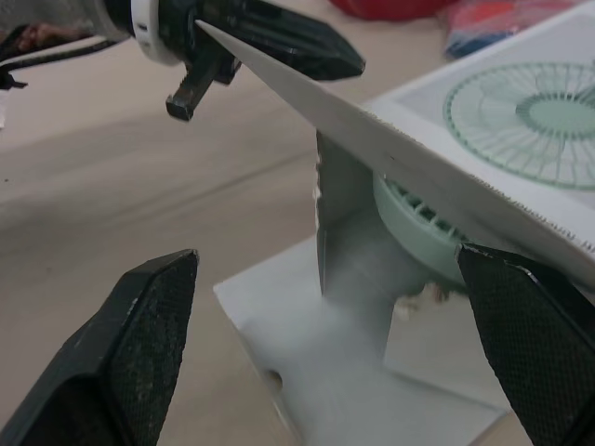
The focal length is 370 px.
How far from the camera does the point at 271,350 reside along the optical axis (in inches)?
7.98

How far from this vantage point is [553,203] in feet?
0.457

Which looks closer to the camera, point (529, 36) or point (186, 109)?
point (186, 109)

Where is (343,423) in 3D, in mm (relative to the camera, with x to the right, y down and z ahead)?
(22, 96, 174)

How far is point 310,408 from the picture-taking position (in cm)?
18.0

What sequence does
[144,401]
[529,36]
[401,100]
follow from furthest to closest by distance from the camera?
[529,36]
[401,100]
[144,401]

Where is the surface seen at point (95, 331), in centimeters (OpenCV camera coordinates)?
(-3.4, 1.8, 6.0)

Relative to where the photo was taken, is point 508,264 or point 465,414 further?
point 465,414

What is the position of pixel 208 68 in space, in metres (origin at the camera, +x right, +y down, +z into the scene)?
(-0.048, -0.084, 0.195)

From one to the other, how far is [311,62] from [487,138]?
0.094 metres

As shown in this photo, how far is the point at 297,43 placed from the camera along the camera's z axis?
185mm

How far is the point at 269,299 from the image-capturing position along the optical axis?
0.225 metres

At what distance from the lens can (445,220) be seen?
0.136 m

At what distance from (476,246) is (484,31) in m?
0.385

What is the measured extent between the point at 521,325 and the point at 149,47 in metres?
0.208

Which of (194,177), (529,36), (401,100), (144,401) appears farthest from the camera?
(194,177)

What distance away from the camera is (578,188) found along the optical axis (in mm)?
143

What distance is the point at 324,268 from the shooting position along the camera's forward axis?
9.06 inches

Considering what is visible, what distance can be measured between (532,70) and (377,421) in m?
0.207

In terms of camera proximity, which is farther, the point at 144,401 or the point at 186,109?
the point at 186,109

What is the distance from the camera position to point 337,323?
20.9cm

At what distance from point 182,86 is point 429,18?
434 millimetres

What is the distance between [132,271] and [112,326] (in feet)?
0.053
